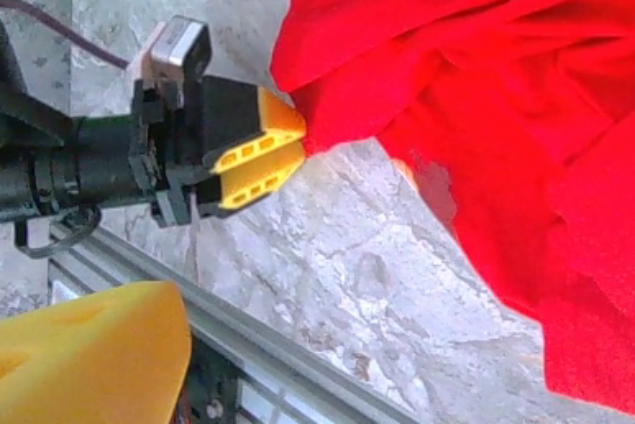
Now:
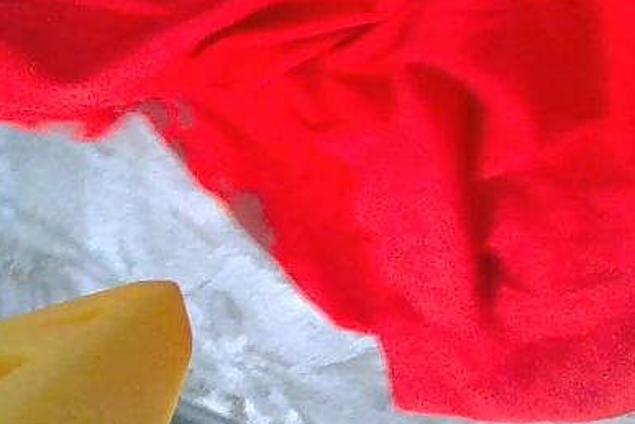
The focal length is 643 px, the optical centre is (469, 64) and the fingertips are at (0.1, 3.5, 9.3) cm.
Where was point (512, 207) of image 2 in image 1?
out of view
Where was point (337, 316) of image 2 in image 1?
[501, 292]
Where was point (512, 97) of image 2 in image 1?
out of view
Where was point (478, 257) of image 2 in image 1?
out of view
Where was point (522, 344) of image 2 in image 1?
out of view
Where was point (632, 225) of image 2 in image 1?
out of view
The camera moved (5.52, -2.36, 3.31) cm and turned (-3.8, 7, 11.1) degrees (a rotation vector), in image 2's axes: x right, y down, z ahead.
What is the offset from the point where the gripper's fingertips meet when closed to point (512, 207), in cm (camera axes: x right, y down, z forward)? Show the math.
Match in image 1: out of view, so can't triangulate
Estimated depth ≈ 18.9 cm
Right of the camera = (x - centre x) * depth / focal length = (512 - 469) * 18.9 / 643 = 1.3 cm
Down from the camera = (y - centre y) * depth / focal length = (207 - 64) * 18.9 / 643 = 4.2 cm
From the fingertips = (right, down, depth) - fingertips = (1.3, 4.2, 18.9) - (0.1, 3.5, 9.3) = (1.2, 0.7, 9.6) cm
Between the fingers? no
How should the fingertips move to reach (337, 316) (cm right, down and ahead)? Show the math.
Match in image 1: (501, 292)
Lens distortion: small
With the camera's turn undone = (501, 292) rotated by (3.8, -7, -11.1) degrees = (461, 242)
Parallax in x = 461 - 337 = 124 px
Pixels from centre = 461 - 469 = -8 px
Depth = (focal length * move right - pixels from centre * move ahead) / parallax = (643 * 5.52 - (-8) * 3.31) / 124 = (3549.36 - (-26.48)) / 124 = 3575.84 / 124 = 28.8 cm
Right of the camera = (x - centre x) * depth / focal length = (337 - 469) * 28.8 / 643 = -5.9 cm
Down from the camera = (y - centre y) * depth / focal length = (316 - 64) * 28.8 / 643 = 11.3 cm
From the fingertips = (right, down, depth) - fingertips = (-5.9, 11.3, 28.8) - (0.1, 3.5, 9.3) = (-6.0, 7.8, 19.5) cm
Between the fingers? no
